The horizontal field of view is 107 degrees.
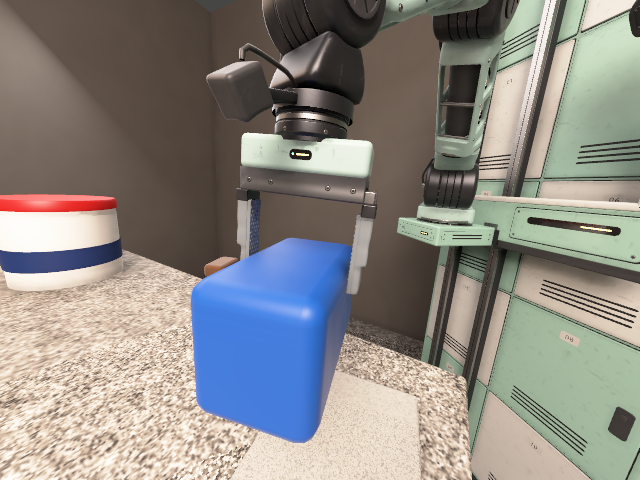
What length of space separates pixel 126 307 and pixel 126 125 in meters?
1.881

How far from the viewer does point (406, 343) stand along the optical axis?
5.527 ft

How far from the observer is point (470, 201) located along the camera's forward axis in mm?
591

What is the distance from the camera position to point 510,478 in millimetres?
635

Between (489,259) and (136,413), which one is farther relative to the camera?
(489,259)

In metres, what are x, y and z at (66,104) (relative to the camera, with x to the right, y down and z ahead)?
(-1.640, -0.877, 1.520)

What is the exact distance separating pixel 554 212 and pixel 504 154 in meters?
0.241

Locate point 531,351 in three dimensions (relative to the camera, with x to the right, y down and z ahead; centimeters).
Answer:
(52.8, 27.8, 58.6)

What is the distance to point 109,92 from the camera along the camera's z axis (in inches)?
66.55

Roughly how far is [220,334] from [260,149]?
14.5cm

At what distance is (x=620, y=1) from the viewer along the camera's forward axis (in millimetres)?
444

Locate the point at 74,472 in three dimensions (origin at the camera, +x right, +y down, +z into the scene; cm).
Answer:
(-27.4, 26.0, 26.3)

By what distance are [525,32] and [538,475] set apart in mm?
1102

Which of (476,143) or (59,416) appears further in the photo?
(476,143)

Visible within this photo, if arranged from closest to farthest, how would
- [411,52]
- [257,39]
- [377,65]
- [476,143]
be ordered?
1. [476,143]
2. [411,52]
3. [377,65]
4. [257,39]

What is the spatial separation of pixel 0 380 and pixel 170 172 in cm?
212.6

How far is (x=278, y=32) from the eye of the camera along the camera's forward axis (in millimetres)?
188

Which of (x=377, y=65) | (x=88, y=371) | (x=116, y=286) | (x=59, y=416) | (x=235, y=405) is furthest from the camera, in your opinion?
(x=377, y=65)

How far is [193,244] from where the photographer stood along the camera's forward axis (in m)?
2.435

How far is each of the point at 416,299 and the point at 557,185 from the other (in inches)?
50.76

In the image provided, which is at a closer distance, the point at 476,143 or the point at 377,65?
the point at 476,143

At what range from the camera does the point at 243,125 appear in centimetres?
223.4

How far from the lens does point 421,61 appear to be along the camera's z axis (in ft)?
4.756
